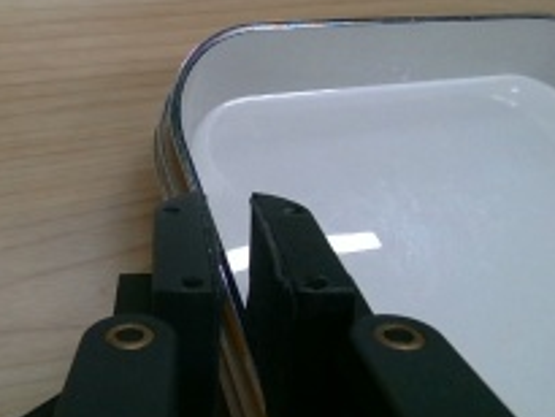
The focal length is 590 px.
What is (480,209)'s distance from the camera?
0.583ft

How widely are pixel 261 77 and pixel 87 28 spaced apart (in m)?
0.050

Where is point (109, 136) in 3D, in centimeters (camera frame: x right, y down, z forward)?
(-4.3, -1.8, 14.4)

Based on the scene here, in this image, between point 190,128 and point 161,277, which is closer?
point 161,277

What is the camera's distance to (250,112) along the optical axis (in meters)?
0.161

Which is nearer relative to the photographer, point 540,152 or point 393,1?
point 540,152

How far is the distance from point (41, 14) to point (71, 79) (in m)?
0.023

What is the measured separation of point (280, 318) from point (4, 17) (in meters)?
0.120

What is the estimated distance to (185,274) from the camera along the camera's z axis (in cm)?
7.7

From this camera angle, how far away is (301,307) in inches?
3.01

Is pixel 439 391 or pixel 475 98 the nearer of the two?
pixel 439 391

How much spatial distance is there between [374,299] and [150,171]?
2.42 inches

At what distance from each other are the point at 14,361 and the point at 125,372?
6.3 centimetres

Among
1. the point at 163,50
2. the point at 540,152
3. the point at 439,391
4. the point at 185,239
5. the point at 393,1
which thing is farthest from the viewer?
the point at 393,1

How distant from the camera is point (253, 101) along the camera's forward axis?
0.535 feet

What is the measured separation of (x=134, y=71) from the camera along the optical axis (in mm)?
157

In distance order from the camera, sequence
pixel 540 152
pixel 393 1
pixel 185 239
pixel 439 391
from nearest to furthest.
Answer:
pixel 439 391 < pixel 185 239 < pixel 540 152 < pixel 393 1

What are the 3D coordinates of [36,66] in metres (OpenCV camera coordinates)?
(-0.063, -0.037, 0.145)

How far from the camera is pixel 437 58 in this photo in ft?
0.609

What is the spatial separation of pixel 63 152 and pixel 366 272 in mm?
79

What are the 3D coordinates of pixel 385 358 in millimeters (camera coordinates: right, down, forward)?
(12, 17, 68)

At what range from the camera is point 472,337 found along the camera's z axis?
0.147 metres

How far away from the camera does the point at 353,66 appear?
0.172 m
